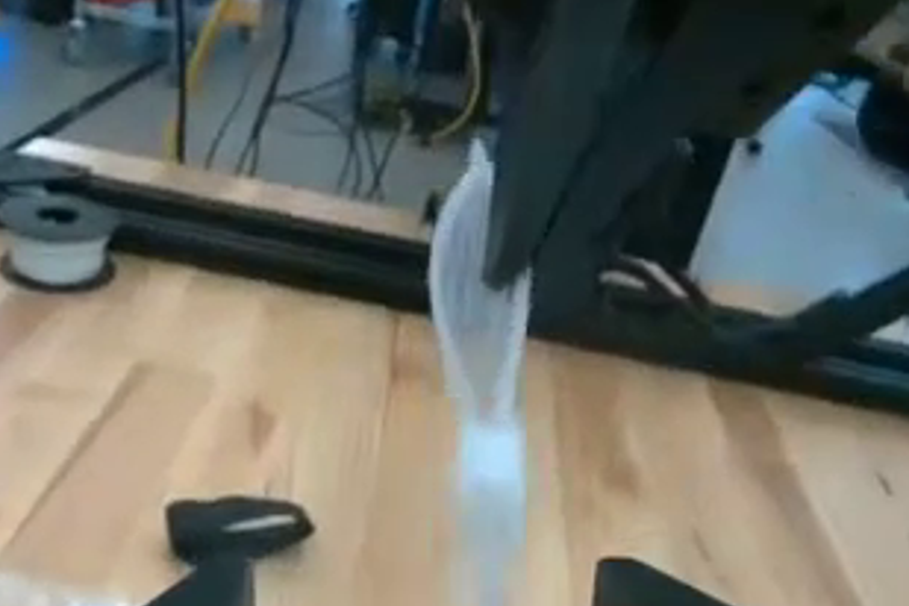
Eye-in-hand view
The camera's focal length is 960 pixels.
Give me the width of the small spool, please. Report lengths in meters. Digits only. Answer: 0.052
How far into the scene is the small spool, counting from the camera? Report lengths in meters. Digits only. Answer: 0.547
